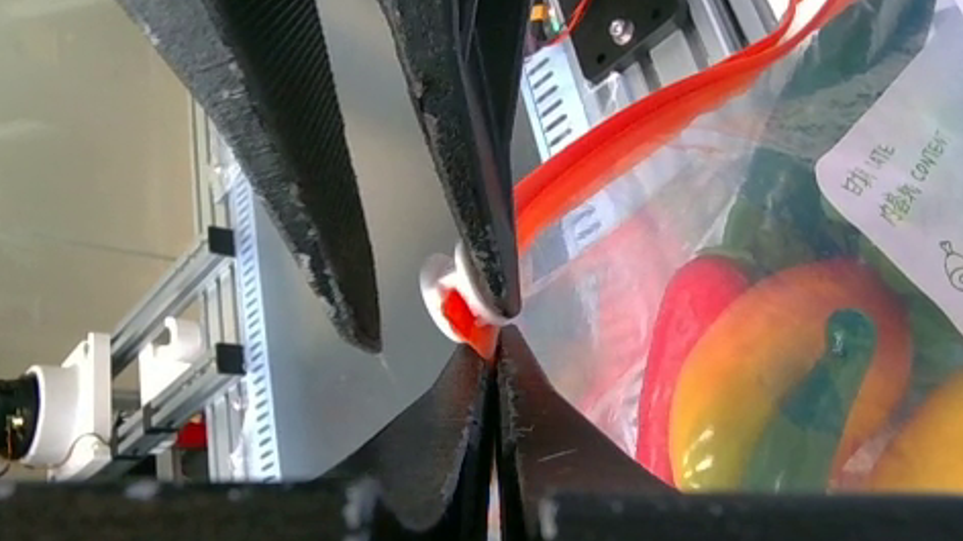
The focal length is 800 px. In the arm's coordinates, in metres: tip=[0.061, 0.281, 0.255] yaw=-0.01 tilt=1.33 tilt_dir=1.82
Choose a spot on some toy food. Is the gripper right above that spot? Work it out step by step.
Toy food: pixel (792, 378)
Going straight down, the gripper lands at: (725, 422)
Error right in the picture ≈ 0.015 m
Error up in the picture ≈ 0.010 m
Picture right, in the arm's axes = (cos(yaw), sin(yaw)) = (cos(-0.01), sin(-0.01)) = (1.000, -0.010)
Picture up, in the arm's axes = (-sin(yaw), cos(yaw)) = (0.010, 1.000)
Move = error right · picture right + error up · picture up = 0.015 · (1.000, -0.010) + 0.010 · (0.010, 1.000) = (0.015, 0.010) m
New position = tip + move = (0.061, 0.281) + (0.015, 0.010) = (0.076, 0.291) m
Length of the move = √(0.015² + 0.010²) = 0.018 m
Lined up (within 0.02 m)? 0.018 < 0.02, so yes
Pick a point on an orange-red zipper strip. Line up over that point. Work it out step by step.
Orange-red zipper strip: pixel (645, 121)
Going straight down, the gripper lands at: (725, 422)
Error right in the picture ≈ 0.005 m, ignoring height (the point only appears left of the landing spot because of the viewpoint)
Error up in the picture ≈ 0.071 m
Picture right, in the arm's axes = (cos(yaw), sin(yaw)) = (cos(-0.01), sin(-0.01)) = (1.000, -0.010)
Picture up, in the arm's axes = (-sin(yaw), cos(yaw)) = (0.010, 1.000)
Move = error right · picture right + error up · picture up = 0.005 · (1.000, -0.010) + 0.071 · (0.010, 1.000) = (0.006, 0.071) m
New position = tip + move = (0.061, 0.281) + (0.006, 0.071) = (0.067, 0.352) m
Length of the move = √(0.006² + 0.071²) = 0.071 m
Already lined up (within 0.02 m)? 0.071 ≥ 0.02, so no
